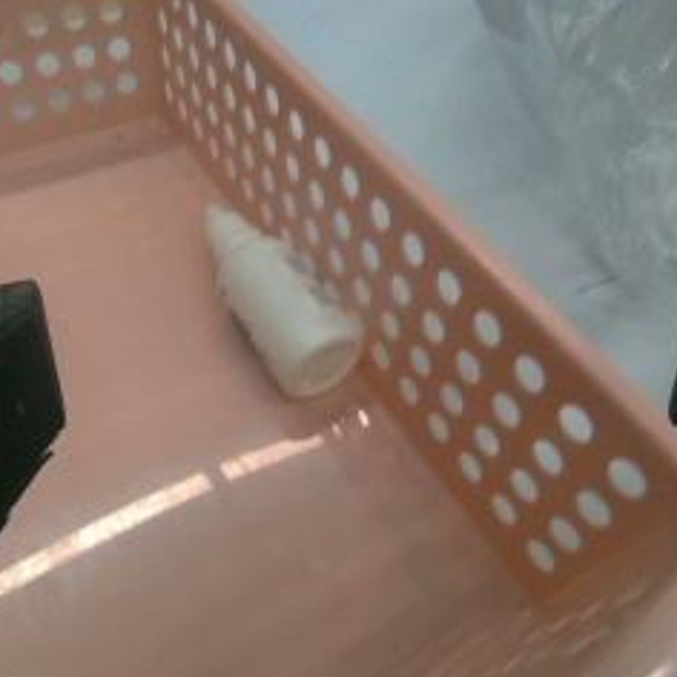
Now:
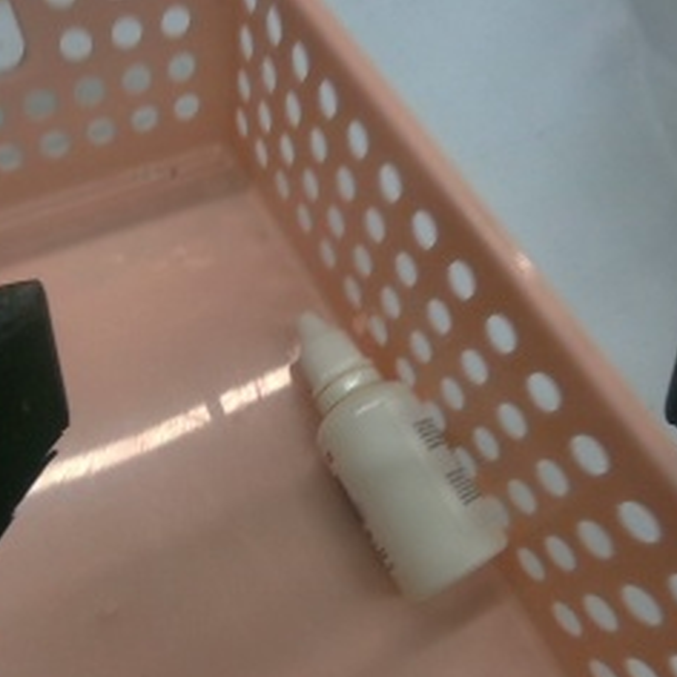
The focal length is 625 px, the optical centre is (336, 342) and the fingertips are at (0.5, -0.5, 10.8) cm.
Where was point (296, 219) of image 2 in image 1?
[224, 170]
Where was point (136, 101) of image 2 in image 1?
[85, 75]
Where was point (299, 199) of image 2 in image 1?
[225, 151]
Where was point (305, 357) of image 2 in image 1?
[207, 233]
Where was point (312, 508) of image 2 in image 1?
[220, 347]
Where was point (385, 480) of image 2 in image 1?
[258, 290]
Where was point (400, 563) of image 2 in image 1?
[270, 349]
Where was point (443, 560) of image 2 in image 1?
[303, 339]
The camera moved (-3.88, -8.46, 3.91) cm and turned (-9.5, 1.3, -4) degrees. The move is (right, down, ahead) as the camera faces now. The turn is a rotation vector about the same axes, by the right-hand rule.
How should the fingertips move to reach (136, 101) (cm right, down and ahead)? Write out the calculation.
Same point in image 1: (85, 75)
Lens distortion: small
Corrected for the turn = (85, 75) rotated by (9.5, -1.3, 4) degrees = (69, -82)
Shift in y = -82 - 101 = -183 px
Pixels from centre = -82 - 342 = -424 px
Depth = (focal length * move down - pixels from centre * move ahead) / shift = (625 * (-8.46) - (-424) * 3.91) / (-183) = (-5287.5 - (-1657.84)) / (-183) = -3629.66 / (-183) = 19.8 cm
Right of the camera = (x - centre x) * depth / focal length = (136 - 336) * 19.8 / 625 = -6.3 cm
Down from the camera = (y - centre y) * depth / focal length = (101 - 342) * 19.8 / 625 = -7.6 cm
Offset = (right, down, depth) - fingertips = (-6.3, -7.6, 19.8) - (0.5, -0.5, 10.8) = (-6.8, -7.1, 9.0) cm
Between the fingers? no
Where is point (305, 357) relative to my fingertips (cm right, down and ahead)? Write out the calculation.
Same point in image 1: (207, 233)
Lens distortion: small
Corrected for the turn = (207, 233) rotated by (9.5, -1.3, 4) degrees = (198, 111)
Shift in y = 111 - 357 = -246 px
Pixels from centre = 111 - 342 = -231 px
Depth = (focal length * move down - pixels from centre * move ahead) / shift = (625 * (-8.46) - (-231) * 3.91) / (-246) = (-5287.5 - (-903.21)) / (-246) = -4384.29 / (-246) = 17.8 cm
Right of the camera = (x - centre x) * depth / focal length = (305 - 336) * 17.8 / 625 = -0.9 cm
Down from the camera = (y - centre y) * depth / focal length = (357 - 342) * 17.8 / 625 = 0.4 cm
Offset = (right, down, depth) - fingertips = (-0.9, 0.4, 17.8) - (0.5, -0.5, 10.8) = (-1.4, 0.9, 7.0) cm
Between the fingers? no
